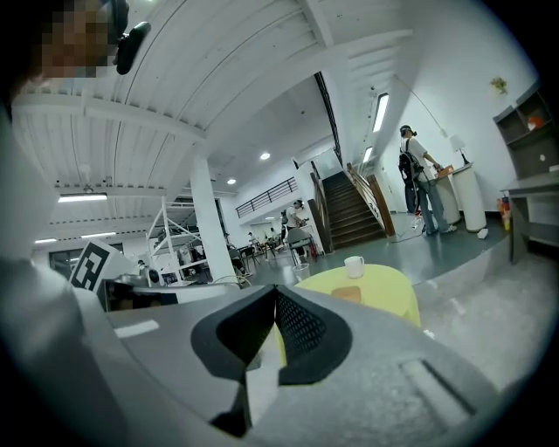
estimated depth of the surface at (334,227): 3.3 metres
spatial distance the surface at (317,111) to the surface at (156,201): 7.0 metres
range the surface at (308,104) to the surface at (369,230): 5.4 metres
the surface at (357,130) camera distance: 2.6 metres
